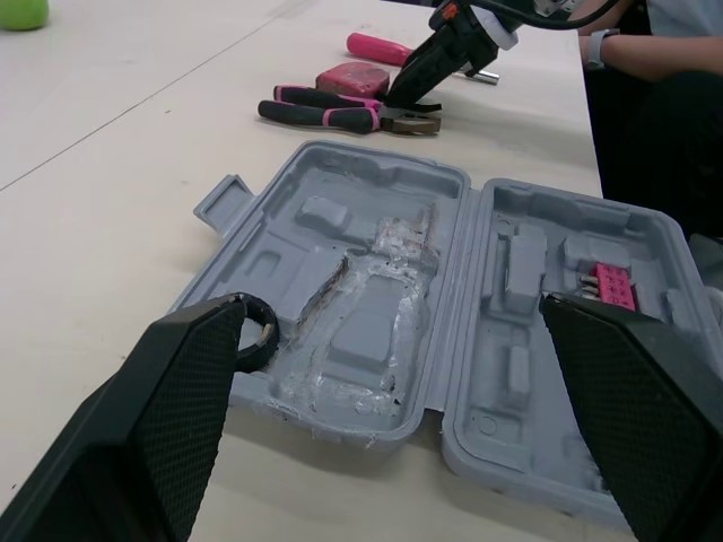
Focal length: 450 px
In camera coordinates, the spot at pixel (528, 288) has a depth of 22.6 centimeters.
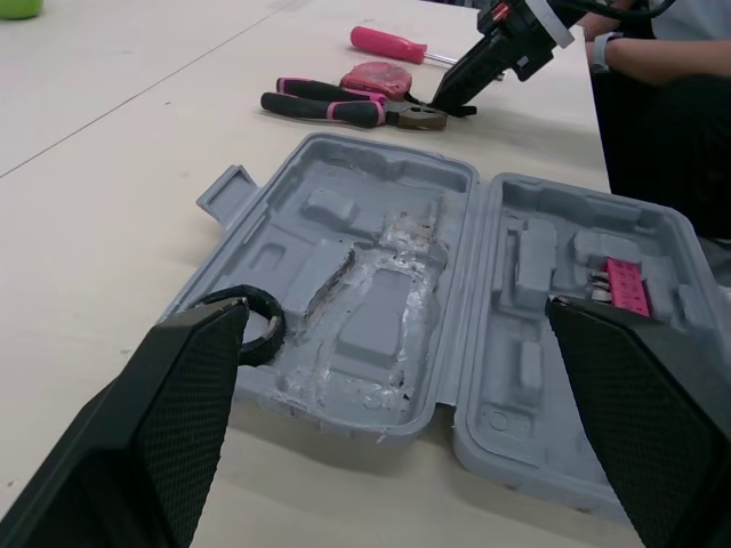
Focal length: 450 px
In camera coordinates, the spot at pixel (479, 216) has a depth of 26.2 centimeters.
